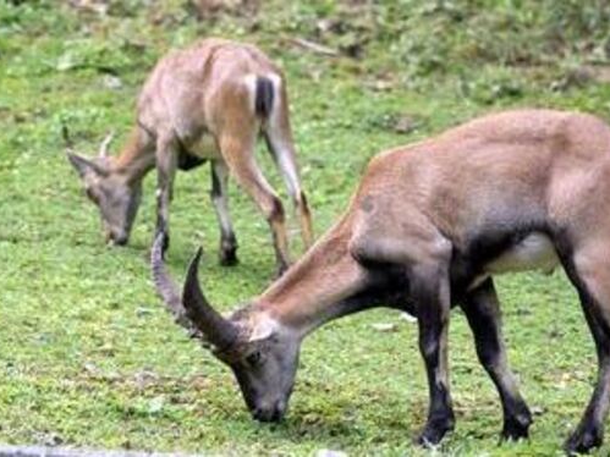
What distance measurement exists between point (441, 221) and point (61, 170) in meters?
13.8

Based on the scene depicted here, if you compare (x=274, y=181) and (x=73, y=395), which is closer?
(x=73, y=395)

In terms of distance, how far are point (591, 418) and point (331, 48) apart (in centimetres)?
1963

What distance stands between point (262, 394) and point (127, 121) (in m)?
15.6

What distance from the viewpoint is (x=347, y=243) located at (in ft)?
61.6

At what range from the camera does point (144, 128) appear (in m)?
28.9

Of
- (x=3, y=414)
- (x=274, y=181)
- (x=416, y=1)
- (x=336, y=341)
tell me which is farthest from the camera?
(x=416, y=1)

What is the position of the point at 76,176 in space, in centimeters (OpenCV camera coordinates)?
(-172, -39, 3154)

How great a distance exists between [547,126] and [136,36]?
19.6 meters

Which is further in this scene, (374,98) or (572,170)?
(374,98)

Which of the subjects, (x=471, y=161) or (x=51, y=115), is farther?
(x=51, y=115)

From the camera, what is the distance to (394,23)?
125ft

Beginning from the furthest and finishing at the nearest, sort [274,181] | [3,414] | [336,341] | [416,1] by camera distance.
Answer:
[416,1], [274,181], [336,341], [3,414]

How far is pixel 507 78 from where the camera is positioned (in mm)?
36182

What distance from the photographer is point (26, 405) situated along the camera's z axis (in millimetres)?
18067

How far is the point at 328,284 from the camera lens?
18.8 metres

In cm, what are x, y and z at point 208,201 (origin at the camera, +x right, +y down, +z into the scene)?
(-71, -20, 3092)

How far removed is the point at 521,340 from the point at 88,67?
44.6 feet

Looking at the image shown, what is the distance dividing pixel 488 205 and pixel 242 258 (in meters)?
9.85

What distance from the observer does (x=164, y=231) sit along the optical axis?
27.0 m

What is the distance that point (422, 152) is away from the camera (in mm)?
18780

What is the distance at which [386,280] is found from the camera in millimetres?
18608

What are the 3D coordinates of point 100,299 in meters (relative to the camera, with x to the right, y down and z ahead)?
(-1.18, 0.41, 24.24)
